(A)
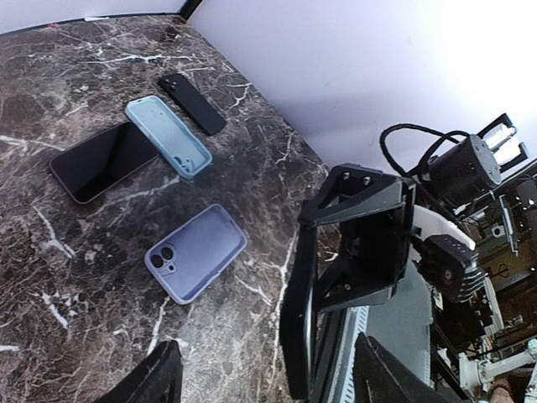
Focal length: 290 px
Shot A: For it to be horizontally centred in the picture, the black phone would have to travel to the right.
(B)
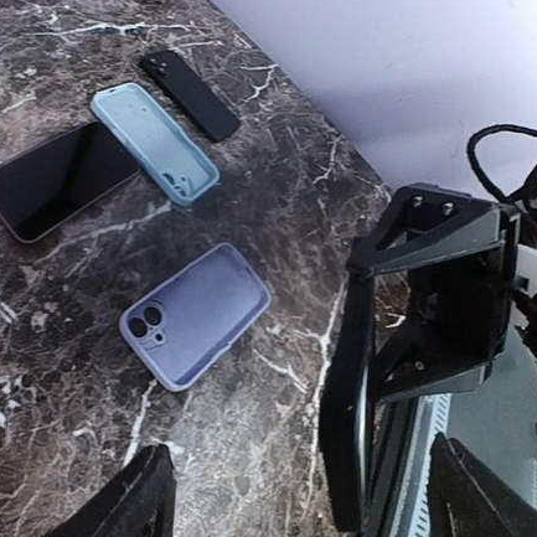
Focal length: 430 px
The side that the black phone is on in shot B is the left.
